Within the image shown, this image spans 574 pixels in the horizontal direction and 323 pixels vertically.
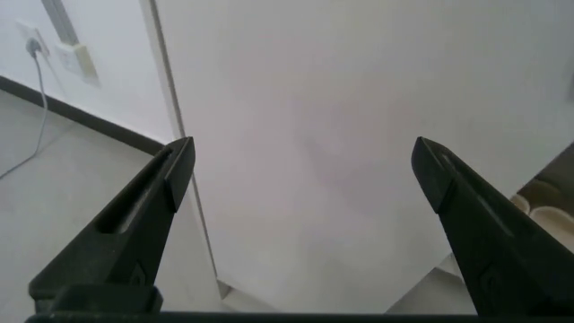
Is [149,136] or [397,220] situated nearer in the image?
[397,220]

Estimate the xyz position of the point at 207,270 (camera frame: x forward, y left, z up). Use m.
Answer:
(0.698, 0.189, -0.262)

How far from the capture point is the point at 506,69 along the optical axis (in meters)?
0.168

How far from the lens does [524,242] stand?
7.4 centimetres

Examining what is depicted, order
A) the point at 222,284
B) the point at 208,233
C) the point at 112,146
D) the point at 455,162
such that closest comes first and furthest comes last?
1. the point at 455,162
2. the point at 208,233
3. the point at 222,284
4. the point at 112,146

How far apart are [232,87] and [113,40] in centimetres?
61.2

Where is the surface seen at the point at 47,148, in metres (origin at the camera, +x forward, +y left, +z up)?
(0.916, 0.755, 0.038)

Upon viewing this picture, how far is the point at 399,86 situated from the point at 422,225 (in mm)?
142

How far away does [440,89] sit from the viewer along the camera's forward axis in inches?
7.43

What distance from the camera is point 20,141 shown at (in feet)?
3.058

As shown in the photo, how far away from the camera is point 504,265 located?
74 millimetres

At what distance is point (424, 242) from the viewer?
28.6 centimetres

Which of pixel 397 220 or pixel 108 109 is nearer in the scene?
pixel 397 220

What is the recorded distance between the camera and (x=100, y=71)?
0.775m

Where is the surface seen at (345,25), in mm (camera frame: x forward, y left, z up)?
(185, -37, 85)

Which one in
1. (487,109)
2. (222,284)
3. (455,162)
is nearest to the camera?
(455,162)

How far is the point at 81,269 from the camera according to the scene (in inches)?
2.51

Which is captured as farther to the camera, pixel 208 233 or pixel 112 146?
pixel 112 146

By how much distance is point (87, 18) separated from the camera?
680 mm

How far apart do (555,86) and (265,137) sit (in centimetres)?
20.4

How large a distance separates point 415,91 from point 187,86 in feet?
0.626

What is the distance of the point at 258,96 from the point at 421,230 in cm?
19.4

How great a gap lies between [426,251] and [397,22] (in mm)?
224
